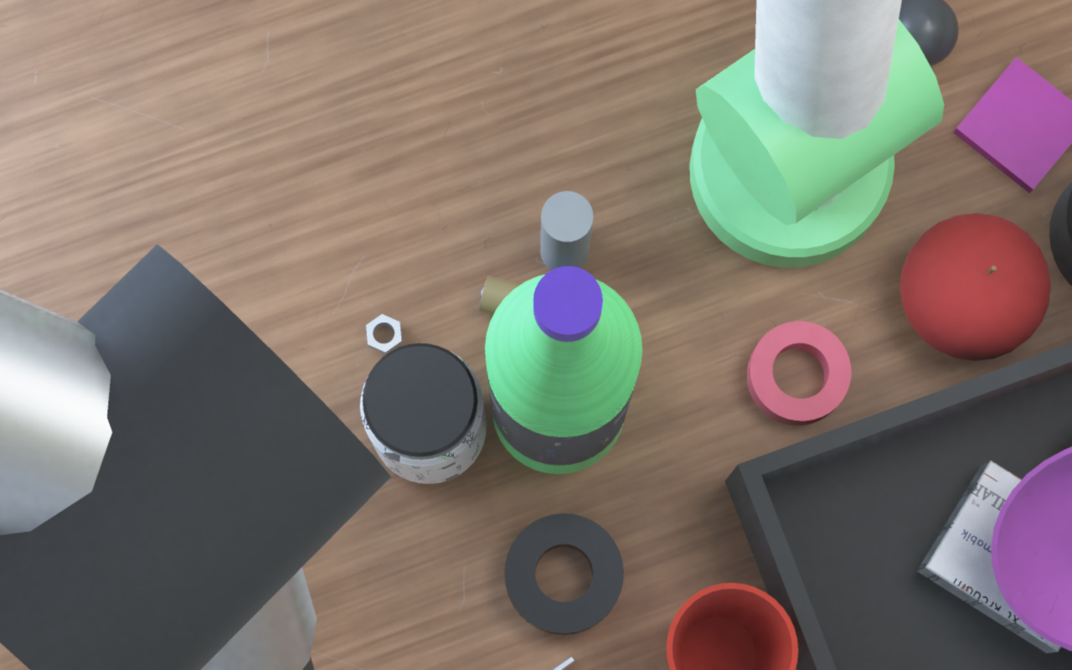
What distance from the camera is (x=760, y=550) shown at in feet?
3.708

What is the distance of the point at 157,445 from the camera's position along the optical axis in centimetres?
55.9

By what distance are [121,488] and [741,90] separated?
0.554 m

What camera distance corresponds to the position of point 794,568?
1091mm

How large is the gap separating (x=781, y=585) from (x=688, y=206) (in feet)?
0.778

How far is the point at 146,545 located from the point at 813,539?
66.4 centimetres

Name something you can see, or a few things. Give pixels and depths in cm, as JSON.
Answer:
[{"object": "bottle", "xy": [561, 369], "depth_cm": 95.1}]

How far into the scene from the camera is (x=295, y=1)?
122.8 centimetres

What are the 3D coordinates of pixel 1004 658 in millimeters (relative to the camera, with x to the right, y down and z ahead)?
(261, 180, 1153)

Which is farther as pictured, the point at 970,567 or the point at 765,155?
the point at 970,567

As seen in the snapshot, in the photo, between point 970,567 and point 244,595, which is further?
point 970,567

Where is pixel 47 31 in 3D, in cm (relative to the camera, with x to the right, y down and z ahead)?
(-28.9, -18.0, 122.4)

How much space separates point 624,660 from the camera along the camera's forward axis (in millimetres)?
1156

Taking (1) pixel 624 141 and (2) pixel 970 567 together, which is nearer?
(2) pixel 970 567

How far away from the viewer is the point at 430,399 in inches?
42.41

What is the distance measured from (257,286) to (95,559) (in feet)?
2.127

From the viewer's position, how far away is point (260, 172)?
1.208 meters

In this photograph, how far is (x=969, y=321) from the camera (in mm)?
1123
